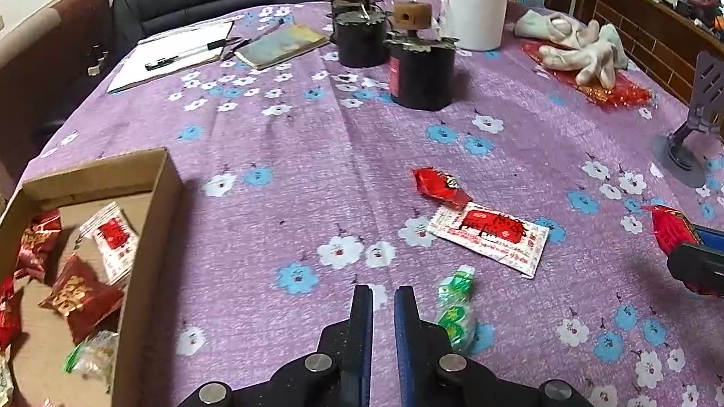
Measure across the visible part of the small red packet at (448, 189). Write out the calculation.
Physical size ~ 4.4 cm
Opposite edges: (413, 174), (471, 199)
Size in the image = sqrt((471 - 413)**2 + (199 - 174)**2) = 63 px
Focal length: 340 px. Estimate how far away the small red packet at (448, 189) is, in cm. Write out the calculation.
Depth = focal length * physical size / size in the image = 340 * 4.4 / 63 = 23.7 cm
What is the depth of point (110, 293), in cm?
16.0
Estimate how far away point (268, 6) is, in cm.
49.7
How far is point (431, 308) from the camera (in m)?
0.18
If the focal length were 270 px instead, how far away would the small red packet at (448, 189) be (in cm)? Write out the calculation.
Depth = focal length * physical size / size in the image = 270 * 4.4 / 63 = 18.9 cm
